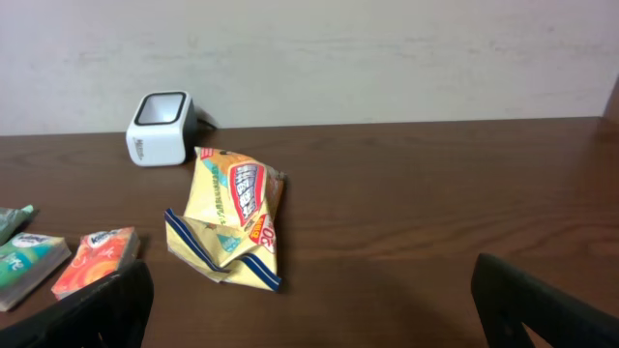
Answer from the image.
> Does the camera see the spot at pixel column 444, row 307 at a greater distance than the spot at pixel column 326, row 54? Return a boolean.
false
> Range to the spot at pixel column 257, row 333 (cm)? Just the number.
25
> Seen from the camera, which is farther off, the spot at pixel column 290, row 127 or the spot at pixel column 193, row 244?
spot at pixel column 290, row 127
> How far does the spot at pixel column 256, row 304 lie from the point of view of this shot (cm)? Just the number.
28
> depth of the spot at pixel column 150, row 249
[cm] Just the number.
34
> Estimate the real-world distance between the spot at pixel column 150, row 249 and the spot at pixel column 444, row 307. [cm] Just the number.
30
